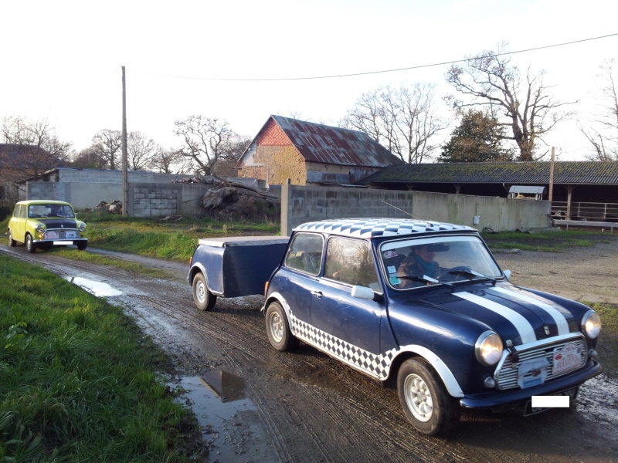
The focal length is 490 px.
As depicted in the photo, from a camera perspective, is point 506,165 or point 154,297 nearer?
point 154,297

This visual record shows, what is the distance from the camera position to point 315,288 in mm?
5094

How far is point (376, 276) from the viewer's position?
14.6ft

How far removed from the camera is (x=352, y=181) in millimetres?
37594

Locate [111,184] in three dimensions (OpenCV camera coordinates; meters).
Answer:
(-12.49, -3.01, 30.95)

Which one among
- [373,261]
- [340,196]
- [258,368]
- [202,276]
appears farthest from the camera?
[340,196]

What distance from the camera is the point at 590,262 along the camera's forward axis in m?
13.7

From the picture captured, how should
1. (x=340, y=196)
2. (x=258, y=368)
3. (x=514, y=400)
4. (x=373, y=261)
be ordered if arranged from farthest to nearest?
(x=340, y=196) → (x=258, y=368) → (x=373, y=261) → (x=514, y=400)

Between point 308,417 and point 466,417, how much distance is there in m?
1.32

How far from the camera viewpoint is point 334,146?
3769 cm

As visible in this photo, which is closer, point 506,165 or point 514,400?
point 514,400

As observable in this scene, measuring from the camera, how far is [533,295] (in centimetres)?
434

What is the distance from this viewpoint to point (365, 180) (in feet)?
124

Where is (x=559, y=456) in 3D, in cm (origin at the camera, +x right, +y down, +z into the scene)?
(177, 159, 346)

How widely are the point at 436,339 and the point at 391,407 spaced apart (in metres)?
1.05

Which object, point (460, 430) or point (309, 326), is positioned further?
point (309, 326)

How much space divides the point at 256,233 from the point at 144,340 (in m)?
11.2

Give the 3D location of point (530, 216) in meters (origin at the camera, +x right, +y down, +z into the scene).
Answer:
(11.64, -0.79, 25.73)

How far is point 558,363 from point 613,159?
53236 millimetres

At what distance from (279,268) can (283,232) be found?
696 cm

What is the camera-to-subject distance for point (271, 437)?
3.87 meters

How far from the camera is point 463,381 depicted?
3.51 meters

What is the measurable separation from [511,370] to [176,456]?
2.47 metres
